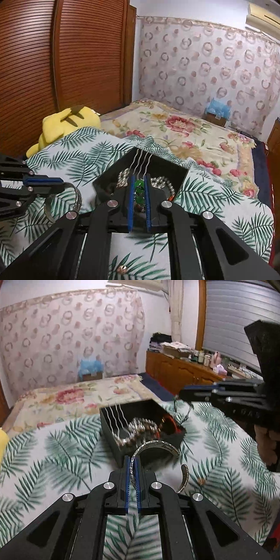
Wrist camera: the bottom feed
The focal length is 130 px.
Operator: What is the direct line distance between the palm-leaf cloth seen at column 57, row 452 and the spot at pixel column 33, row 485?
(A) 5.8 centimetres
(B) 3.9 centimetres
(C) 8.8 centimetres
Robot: (C)
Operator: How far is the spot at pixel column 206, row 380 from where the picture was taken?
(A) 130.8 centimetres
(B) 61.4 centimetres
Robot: (A)
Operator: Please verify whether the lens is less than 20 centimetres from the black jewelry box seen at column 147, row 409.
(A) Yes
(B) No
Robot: (B)
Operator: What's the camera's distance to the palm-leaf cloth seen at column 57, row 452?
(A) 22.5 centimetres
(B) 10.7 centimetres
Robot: (A)
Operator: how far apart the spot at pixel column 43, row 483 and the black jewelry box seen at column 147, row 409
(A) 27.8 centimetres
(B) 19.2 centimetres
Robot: (A)
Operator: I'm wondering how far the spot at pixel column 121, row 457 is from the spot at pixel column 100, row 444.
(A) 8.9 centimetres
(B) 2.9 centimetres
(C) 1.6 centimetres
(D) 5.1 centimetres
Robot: (A)
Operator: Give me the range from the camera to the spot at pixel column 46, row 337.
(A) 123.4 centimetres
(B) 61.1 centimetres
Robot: (A)
